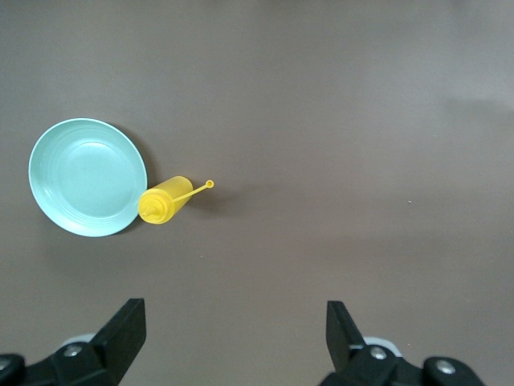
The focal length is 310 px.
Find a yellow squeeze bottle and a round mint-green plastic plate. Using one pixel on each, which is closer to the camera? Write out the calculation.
Yellow squeeze bottle: pixel (161, 201), depth: about 39.1 cm
Round mint-green plastic plate: pixel (86, 169), depth: about 53.0 cm
Compare the depths: 39.1 < 53.0
Closer: yellow squeeze bottle
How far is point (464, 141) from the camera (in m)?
0.520
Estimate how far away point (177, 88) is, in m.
0.508
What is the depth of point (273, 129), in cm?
51.8
